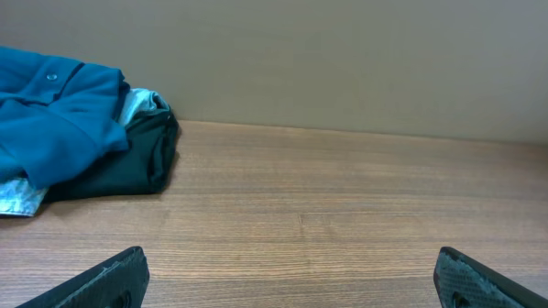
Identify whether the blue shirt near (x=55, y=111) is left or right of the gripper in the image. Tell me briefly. Left!
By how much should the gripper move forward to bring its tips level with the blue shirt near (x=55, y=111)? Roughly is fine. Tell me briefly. That'd be 11 inches.
